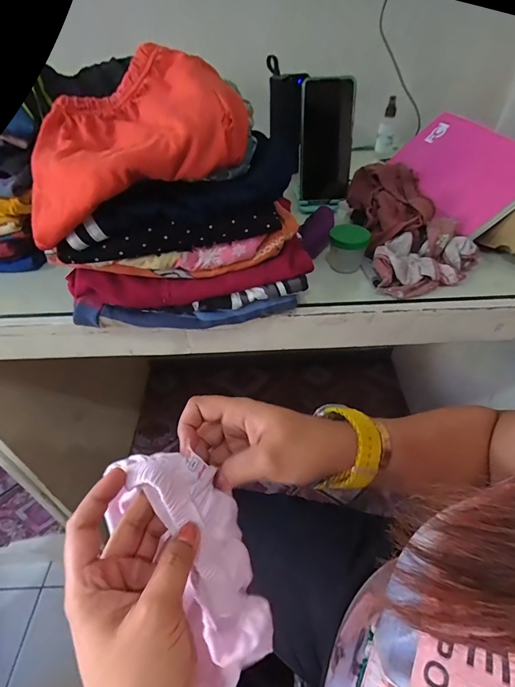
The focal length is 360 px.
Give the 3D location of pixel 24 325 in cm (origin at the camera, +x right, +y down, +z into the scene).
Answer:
(-27.1, -2.1, 41.4)

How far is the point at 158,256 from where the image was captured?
33.8 cm

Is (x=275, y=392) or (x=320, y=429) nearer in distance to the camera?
(x=320, y=429)

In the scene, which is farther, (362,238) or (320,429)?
(362,238)

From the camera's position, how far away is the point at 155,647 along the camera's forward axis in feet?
0.61

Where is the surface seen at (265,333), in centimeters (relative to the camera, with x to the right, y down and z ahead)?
(0.9, -1.3, 43.2)

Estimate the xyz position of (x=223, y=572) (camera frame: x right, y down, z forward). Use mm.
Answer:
(-24, 165, 255)

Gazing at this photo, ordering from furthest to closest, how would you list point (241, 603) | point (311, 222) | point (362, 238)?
point (311, 222) > point (362, 238) > point (241, 603)

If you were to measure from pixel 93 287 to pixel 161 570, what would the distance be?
10.11 inches

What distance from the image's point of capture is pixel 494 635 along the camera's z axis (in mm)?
156

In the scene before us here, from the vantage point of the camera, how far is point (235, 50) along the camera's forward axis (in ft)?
2.42

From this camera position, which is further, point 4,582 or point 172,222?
point 4,582

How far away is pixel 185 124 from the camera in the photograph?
0.28 m

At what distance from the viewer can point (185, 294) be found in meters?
0.36

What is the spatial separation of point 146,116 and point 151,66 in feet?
0.14

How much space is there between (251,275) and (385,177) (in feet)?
0.99

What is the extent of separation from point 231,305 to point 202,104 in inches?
7.11

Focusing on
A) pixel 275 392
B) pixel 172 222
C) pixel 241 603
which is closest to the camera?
pixel 241 603

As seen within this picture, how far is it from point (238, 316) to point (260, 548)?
28.4 centimetres

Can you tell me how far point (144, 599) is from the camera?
0.20 m

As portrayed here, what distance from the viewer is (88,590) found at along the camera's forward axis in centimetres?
20.4

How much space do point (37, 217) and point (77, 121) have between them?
117mm

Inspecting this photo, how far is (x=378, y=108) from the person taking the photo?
79.1 centimetres
